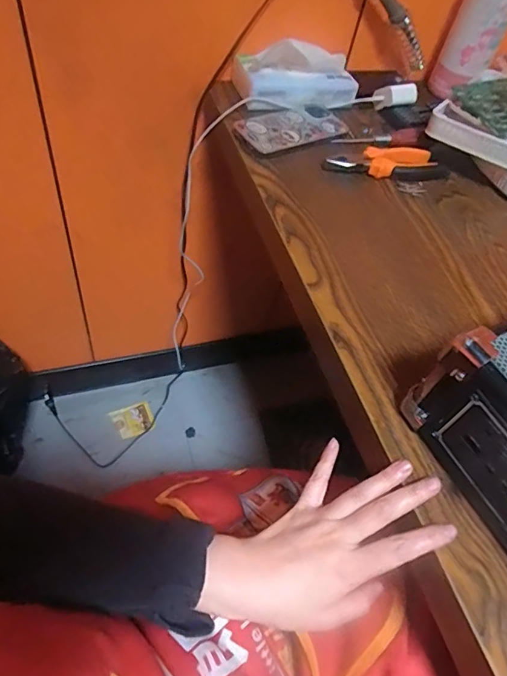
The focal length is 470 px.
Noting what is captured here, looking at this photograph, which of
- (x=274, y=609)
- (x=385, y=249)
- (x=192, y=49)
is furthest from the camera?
(x=192, y=49)

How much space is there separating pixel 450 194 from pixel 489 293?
0.488 ft

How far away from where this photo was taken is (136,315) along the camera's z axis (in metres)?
1.032

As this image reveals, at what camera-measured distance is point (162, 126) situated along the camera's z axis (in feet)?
2.232

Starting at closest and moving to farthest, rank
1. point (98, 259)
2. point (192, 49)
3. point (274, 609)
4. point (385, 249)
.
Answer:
point (274, 609), point (385, 249), point (192, 49), point (98, 259)

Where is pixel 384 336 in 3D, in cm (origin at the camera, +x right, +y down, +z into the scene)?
(11.6, -0.1, 41.4)

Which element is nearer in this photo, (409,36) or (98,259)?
(409,36)

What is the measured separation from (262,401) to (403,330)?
30.03 inches

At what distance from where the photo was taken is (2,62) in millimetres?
409

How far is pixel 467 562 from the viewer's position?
0.311m

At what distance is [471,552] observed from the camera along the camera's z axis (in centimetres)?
31.4

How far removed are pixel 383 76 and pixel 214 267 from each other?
0.450 meters

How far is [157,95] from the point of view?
2.098 ft

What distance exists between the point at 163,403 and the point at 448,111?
84.3 centimetres

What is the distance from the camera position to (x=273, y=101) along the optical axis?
575 millimetres

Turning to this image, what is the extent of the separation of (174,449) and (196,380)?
0.177 meters

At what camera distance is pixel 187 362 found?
1.153 meters

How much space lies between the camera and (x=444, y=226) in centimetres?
51.2

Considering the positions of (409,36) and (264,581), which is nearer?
(264,581)

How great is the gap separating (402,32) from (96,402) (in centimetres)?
94.6

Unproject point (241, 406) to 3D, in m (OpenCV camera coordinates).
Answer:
(-0.031, 0.168, 1.155)

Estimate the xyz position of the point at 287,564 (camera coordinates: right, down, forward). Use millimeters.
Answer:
(23, 154, 320)
